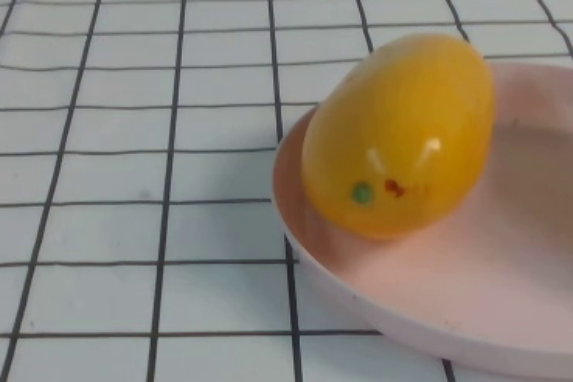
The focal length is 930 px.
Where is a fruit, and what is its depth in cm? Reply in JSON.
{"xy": [398, 140], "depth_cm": 29.9}
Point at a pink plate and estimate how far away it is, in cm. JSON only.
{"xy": [539, 281], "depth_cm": 32.8}
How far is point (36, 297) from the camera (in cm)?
33.9
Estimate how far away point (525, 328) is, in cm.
31.2
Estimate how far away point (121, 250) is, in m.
0.357
